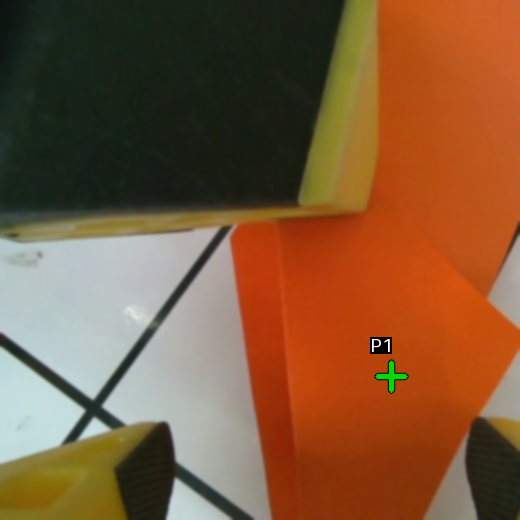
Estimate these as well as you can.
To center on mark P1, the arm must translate right.
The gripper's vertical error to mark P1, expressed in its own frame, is 0.8cm up.
